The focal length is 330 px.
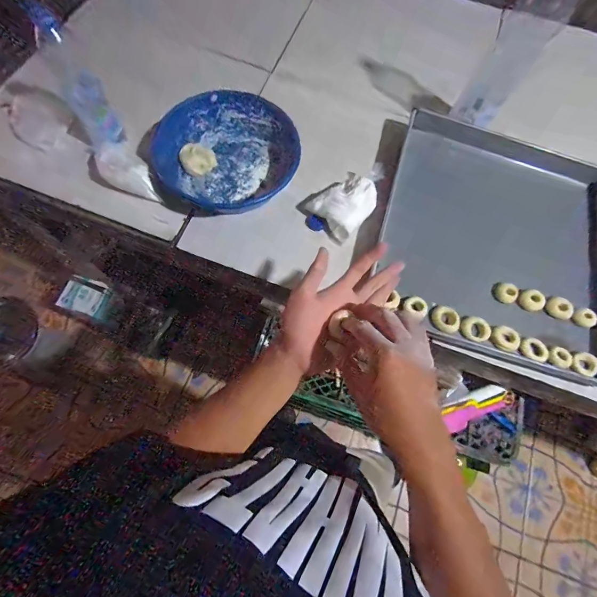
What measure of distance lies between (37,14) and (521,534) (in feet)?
6.791

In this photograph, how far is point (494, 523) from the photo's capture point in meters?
1.341

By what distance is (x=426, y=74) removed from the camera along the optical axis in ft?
2.285

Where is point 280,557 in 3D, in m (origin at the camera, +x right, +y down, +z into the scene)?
(-0.014, 0.194, 0.244)

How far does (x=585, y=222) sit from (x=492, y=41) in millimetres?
390

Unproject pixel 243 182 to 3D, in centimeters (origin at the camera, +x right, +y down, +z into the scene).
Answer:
(-11.2, -23.7, 66.5)

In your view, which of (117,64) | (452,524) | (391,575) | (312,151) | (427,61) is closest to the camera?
(391,575)

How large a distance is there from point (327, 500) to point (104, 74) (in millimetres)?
721

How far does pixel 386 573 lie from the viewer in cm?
26.5

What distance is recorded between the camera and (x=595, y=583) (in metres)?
1.336

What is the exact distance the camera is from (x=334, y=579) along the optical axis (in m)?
0.244

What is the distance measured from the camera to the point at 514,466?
4.627 ft

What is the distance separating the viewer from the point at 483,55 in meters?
0.636

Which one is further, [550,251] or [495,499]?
[495,499]

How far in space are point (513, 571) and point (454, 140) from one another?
1661 millimetres

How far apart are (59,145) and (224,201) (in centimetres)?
41.1

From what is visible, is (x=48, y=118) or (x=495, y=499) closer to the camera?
(x=48, y=118)

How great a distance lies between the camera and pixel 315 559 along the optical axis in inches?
10.13

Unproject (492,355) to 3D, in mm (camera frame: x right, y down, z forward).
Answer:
(358, 106, 601)

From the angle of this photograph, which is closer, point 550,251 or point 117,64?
point 117,64

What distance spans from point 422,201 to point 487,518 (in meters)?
1.361

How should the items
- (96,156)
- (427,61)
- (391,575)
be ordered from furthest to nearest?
(427,61) > (96,156) > (391,575)

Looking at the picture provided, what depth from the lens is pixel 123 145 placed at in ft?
2.154
